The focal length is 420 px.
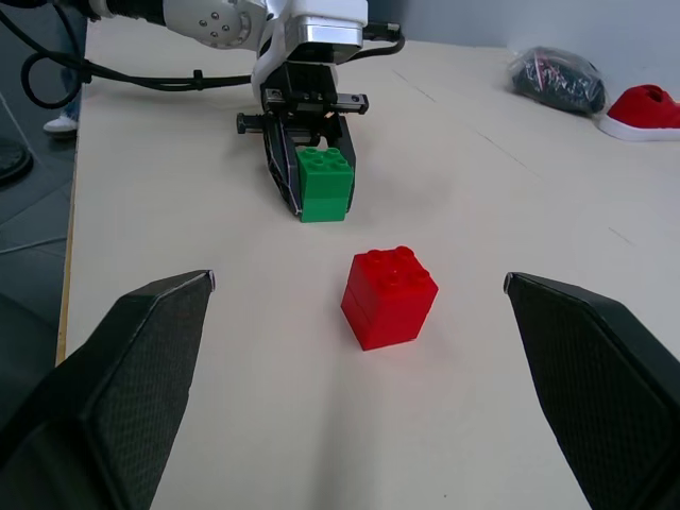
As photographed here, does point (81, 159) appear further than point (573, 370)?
Yes

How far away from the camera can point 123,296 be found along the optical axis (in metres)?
0.073

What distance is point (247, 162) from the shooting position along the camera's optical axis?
0.318 meters

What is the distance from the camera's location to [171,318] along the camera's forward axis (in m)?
0.076

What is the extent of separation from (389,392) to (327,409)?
29 mm

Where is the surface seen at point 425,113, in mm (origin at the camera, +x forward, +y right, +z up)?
(478, 102, 161)

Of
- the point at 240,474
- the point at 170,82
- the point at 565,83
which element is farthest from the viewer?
the point at 565,83

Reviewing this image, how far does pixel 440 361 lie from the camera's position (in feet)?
0.663

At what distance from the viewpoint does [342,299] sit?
22.5cm

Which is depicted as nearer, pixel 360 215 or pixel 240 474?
pixel 240 474

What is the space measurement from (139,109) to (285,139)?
0.161 meters

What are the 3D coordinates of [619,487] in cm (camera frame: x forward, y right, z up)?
(6.2, 4.2, -3.5)

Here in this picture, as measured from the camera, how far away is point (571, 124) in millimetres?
558

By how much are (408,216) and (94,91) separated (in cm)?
29.5

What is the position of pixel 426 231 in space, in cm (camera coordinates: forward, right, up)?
(29.1, 6.3, 1.6)

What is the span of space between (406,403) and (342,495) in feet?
0.158

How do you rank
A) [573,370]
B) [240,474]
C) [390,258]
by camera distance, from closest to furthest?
[573,370] < [240,474] < [390,258]

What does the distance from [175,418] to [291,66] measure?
0.253 m

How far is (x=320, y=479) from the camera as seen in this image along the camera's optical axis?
0.153 meters

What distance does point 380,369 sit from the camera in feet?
0.638

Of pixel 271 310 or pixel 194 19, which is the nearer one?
pixel 271 310

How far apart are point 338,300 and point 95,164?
19.3cm

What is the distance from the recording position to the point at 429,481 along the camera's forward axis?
0.157 m
